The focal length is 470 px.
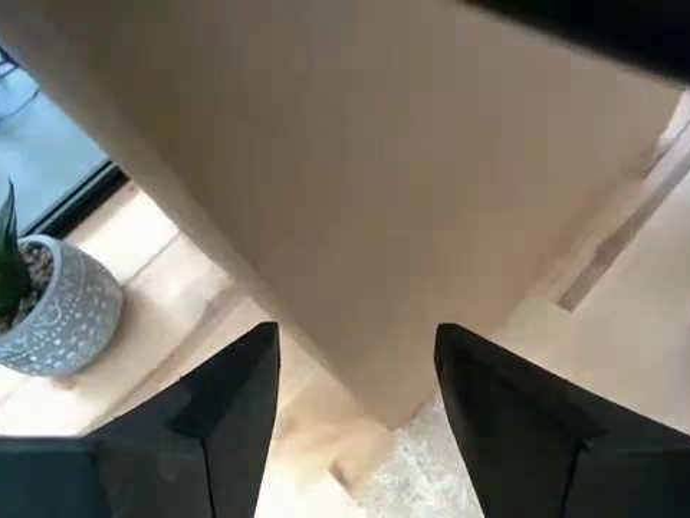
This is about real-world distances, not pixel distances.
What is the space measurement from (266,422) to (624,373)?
229 mm

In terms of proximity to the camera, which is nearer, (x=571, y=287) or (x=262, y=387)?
(x=262, y=387)

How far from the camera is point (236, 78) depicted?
0.09 meters

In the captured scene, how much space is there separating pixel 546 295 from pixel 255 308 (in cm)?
18.8

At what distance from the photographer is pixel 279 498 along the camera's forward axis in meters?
0.26

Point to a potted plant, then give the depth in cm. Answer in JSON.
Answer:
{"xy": [16, 294], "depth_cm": 28.5}

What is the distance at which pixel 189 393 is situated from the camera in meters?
0.07

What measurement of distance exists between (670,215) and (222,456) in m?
0.31

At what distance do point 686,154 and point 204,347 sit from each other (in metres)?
0.34

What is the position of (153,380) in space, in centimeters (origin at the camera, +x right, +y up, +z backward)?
(-13.4, -8.5, -31.6)

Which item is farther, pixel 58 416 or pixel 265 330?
pixel 58 416

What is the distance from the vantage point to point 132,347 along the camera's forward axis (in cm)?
33.3

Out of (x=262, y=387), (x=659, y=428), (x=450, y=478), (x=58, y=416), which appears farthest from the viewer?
(x=58, y=416)

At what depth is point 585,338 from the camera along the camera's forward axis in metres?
0.26

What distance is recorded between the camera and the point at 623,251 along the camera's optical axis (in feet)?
0.93

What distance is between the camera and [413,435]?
259mm

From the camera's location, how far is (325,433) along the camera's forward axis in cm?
27.1

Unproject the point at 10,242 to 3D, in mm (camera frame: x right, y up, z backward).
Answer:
(-212, 11, -283)
